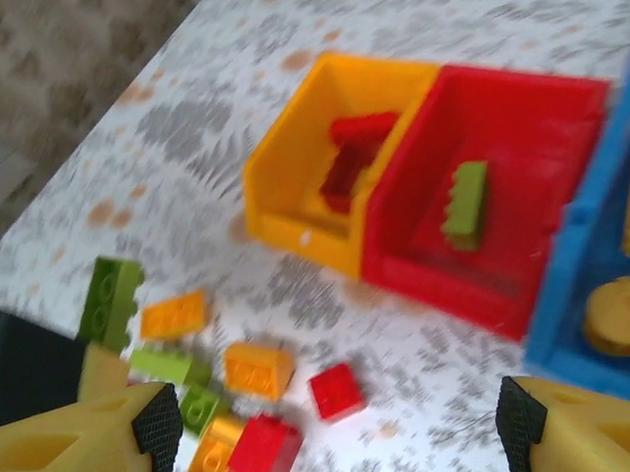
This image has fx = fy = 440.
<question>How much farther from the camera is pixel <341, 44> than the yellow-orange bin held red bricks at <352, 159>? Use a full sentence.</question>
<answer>The depth of pixel <341, 44> exceeds that of the yellow-orange bin held red bricks at <352, 159> by 12.2 centimetres.</answer>
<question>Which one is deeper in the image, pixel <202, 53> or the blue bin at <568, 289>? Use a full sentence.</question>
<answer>Of the pair the blue bin at <568, 289> and pixel <202, 53>, the one farther out is pixel <202, 53>.</answer>
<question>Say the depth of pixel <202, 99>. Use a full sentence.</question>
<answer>The depth of pixel <202, 99> is 58.6 centimetres.</answer>
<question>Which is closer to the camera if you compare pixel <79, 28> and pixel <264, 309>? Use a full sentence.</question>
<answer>In this photo, of pixel <79, 28> and pixel <264, 309>, the one closer to the camera is pixel <264, 309>.</answer>
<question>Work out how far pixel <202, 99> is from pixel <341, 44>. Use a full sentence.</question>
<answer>From pixel <202, 99> to pixel <341, 44> it is 19.5 centimetres.</answer>
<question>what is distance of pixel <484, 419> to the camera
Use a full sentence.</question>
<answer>From the look of it, pixel <484, 419> is 28.5 centimetres from the camera.</answer>
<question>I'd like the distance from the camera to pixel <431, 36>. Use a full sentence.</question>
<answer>The distance between the lens and pixel <431, 36> is 48.3 centimetres.</answer>
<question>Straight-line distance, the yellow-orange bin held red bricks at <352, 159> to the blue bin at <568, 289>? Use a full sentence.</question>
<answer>Between the yellow-orange bin held red bricks at <352, 159> and the blue bin at <568, 289>, the distance is 24.1 centimetres.</answer>
